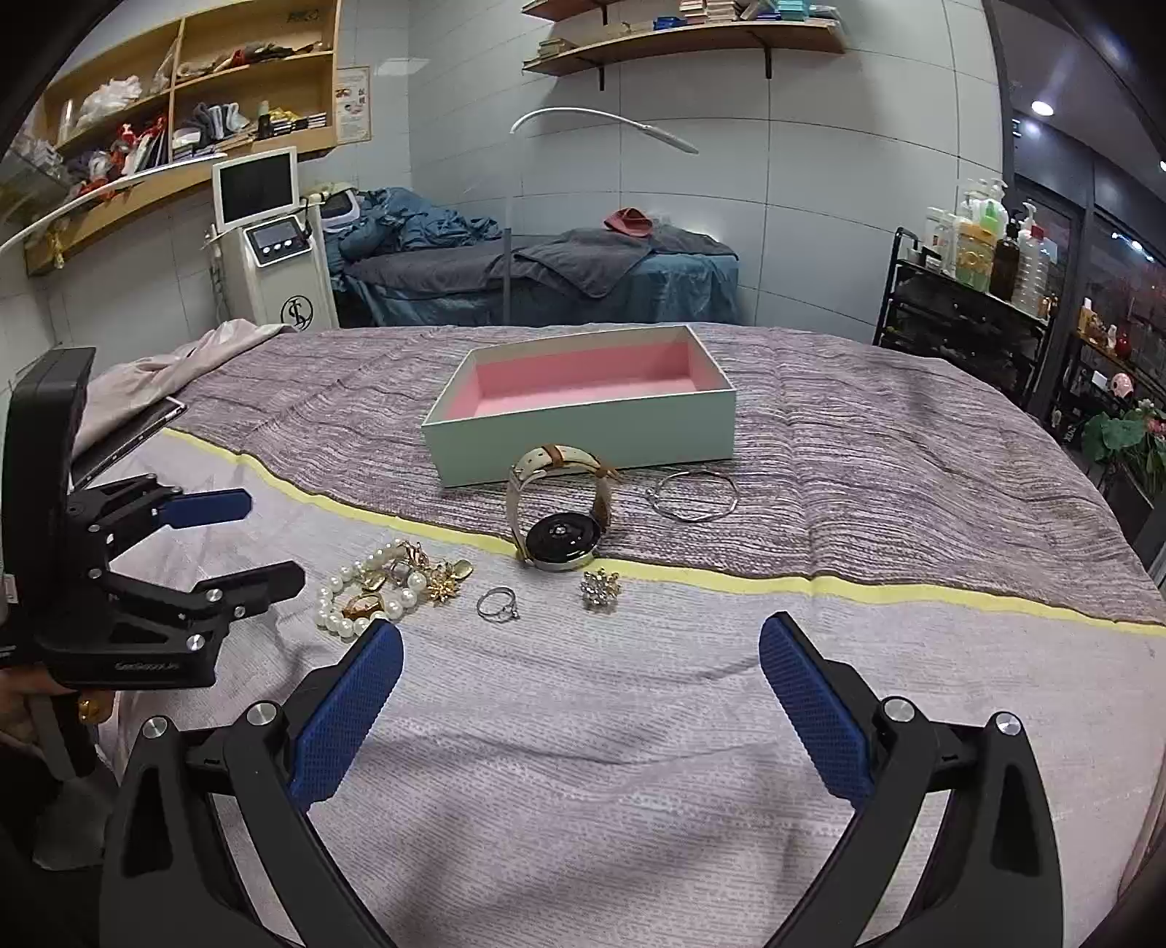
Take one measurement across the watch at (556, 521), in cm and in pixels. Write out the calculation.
Actual size ≈ 6.2 cm
Edges: (550, 571), (566, 446)
Size in the image = √((566 - 550)² + (571 - 446)²) = 126 px
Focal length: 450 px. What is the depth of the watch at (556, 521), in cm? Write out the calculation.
Distance = focal length × actual size / size in the image = 450 × 6.2 / 126 = 22.1 cm
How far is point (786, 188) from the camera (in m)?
1.030
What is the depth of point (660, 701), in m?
0.150
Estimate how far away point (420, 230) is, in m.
1.636
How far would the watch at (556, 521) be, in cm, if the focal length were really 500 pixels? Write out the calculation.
Distance = focal length × actual size / size in the image = 500 × 6.2 / 126 = 24.6 cm
